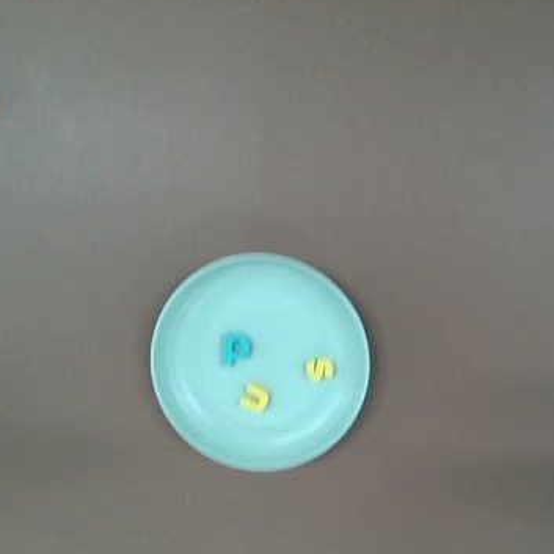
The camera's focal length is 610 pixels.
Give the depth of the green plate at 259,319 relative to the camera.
Approximately 0.560 metres

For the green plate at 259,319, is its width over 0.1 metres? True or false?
True

